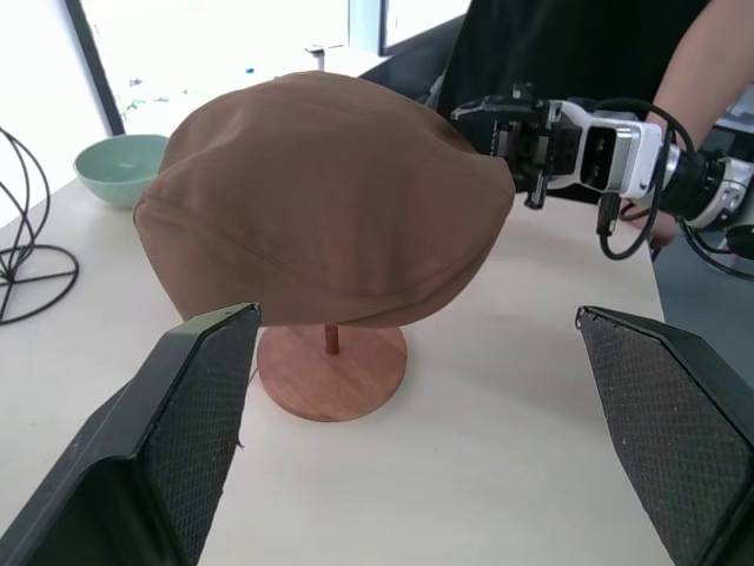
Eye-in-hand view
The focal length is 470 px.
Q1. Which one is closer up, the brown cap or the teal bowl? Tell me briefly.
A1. the brown cap

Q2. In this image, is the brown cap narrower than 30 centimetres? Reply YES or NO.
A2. YES

